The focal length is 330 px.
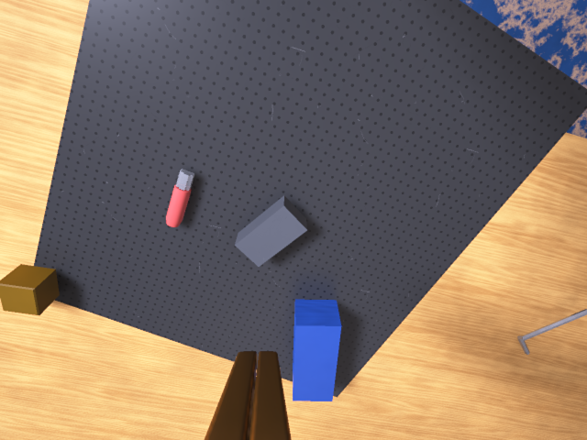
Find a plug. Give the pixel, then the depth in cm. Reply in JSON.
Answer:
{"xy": [180, 198], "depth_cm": 29.1}

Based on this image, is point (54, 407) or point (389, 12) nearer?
point (389, 12)

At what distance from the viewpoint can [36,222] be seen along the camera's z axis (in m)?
0.32

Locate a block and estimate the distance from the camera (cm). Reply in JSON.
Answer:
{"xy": [271, 231], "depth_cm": 29.6}

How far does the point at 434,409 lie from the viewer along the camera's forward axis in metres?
0.45

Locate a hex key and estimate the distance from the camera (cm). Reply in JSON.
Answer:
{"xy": [548, 328], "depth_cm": 37.6}

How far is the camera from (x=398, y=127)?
0.921 feet

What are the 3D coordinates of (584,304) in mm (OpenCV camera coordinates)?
(320, 93, 368)

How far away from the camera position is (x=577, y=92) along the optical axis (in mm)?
269

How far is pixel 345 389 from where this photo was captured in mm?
426

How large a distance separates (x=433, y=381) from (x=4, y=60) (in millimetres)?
539

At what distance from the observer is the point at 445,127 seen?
0.28 meters

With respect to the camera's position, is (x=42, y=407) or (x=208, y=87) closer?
(x=208, y=87)

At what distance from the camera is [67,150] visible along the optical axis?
28.7cm

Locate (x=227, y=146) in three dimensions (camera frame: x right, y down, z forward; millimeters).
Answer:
(-56, -63, 286)

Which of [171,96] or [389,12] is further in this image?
[171,96]

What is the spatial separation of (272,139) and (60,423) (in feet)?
1.58

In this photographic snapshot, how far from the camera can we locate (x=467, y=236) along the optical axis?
1.074 feet

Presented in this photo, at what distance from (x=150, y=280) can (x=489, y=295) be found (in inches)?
14.17

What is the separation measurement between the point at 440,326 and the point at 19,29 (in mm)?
472
